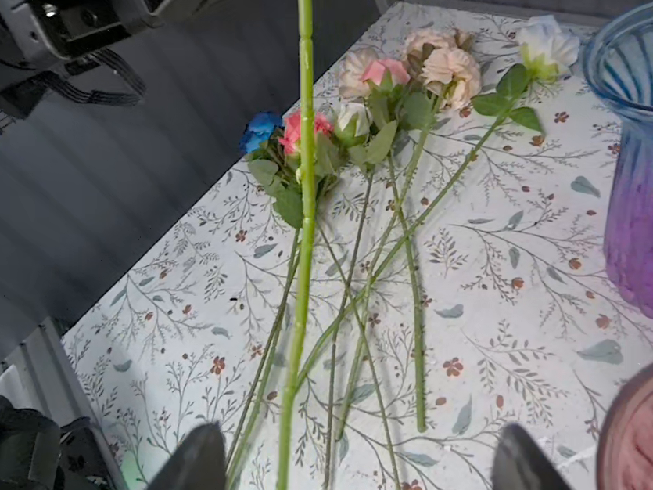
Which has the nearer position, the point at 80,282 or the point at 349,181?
the point at 349,181

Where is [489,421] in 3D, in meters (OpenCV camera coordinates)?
(0.132, 0.128, 0.440)

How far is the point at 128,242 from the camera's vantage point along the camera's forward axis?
0.803 metres

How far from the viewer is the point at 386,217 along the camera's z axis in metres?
0.608

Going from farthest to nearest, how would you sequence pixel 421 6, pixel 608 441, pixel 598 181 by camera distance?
pixel 421 6 > pixel 598 181 > pixel 608 441

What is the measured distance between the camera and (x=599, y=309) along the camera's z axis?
1.464 feet

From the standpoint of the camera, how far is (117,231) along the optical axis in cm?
78.8

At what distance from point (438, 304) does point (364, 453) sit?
0.138 meters

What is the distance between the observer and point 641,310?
0.416m

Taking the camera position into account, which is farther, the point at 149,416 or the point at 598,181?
the point at 149,416

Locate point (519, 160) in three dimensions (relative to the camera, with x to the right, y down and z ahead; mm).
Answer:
(214, -89, 565)

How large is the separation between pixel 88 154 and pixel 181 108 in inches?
5.43

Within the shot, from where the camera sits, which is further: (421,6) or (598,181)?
(421,6)

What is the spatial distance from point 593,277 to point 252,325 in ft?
1.151

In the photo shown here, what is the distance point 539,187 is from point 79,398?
0.564 metres

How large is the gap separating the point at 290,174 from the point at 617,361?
425 mm

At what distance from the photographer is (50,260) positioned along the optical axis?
29.38 inches

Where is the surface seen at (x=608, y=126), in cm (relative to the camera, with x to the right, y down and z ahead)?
(30.3, -12.0, 53.7)

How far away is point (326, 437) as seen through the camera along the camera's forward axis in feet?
1.634

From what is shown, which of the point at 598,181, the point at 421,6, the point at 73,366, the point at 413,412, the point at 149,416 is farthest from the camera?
the point at 421,6

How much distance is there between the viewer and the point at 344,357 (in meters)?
0.531

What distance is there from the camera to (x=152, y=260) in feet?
2.462

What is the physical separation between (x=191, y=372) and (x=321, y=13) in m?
0.565
